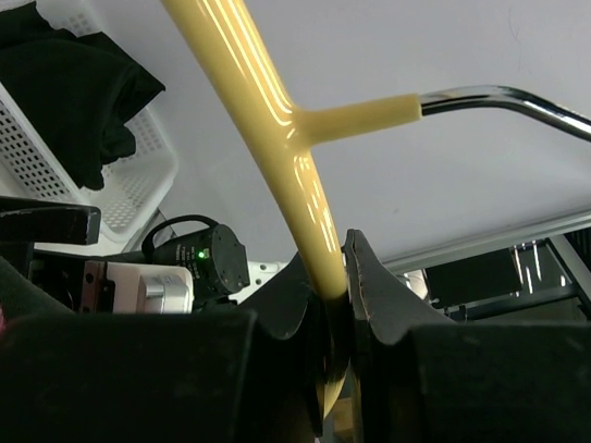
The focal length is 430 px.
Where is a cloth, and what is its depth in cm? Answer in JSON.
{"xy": [78, 88], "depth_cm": 52.4}
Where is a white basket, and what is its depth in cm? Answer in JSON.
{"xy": [138, 181], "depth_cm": 74.1}
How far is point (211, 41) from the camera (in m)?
0.062
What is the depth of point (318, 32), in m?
0.682
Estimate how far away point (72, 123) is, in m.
0.516
